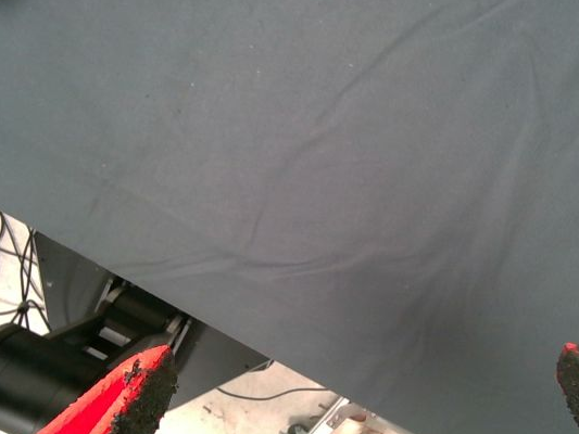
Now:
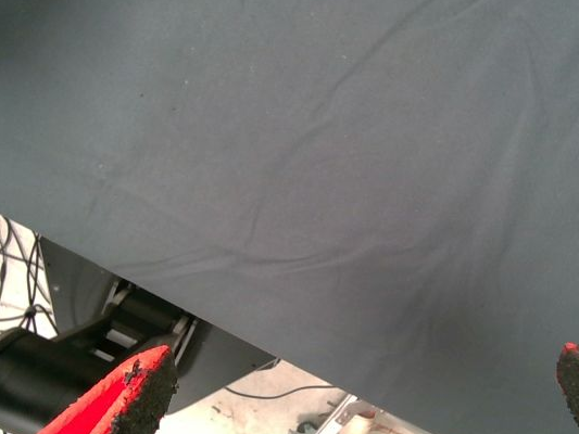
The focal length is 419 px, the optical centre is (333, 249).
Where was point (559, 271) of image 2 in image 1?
[556, 282]
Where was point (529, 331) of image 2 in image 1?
[525, 340]
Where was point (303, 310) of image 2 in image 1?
[302, 315]
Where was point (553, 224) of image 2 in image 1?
[551, 235]
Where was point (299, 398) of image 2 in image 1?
[290, 400]
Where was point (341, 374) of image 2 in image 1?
[337, 379]
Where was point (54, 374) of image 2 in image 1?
[47, 372]
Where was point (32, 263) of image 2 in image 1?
[25, 258]
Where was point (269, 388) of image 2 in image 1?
[261, 390]
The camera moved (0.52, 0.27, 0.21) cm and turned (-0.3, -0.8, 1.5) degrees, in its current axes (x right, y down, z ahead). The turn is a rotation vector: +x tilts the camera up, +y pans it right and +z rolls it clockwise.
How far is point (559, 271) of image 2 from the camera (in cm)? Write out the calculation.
Match in image 1: (556, 282)
Lens distortion: small
Corrected for the turn = (556, 282) rotated by (0.3, 0.8, -1.5) degrees = (564, 274)
Parallax in x = 564 - 559 = 5 px, too small to triangulate
Depth by eye ≈ 33.2 cm
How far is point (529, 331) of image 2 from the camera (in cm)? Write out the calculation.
Match in image 1: (525, 340)
Lens distortion: small
Corrected for the turn = (525, 340) rotated by (0.3, 0.8, -1.5) degrees = (534, 333)
Parallax in x = 534 - 529 = 5 px, too small to triangulate
Depth by eye ≈ 34.8 cm
